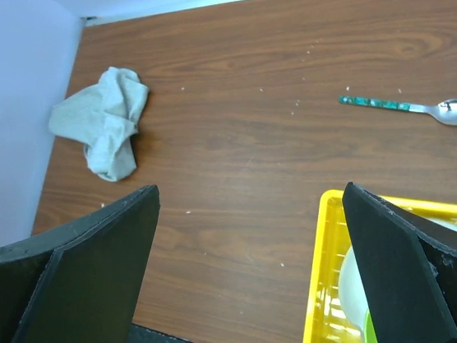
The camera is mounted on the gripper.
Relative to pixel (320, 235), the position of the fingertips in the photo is higher.
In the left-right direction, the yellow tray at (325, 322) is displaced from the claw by 0.113 m right.
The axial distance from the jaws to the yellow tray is 0.031 m.
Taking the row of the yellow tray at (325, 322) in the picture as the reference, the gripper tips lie above it.
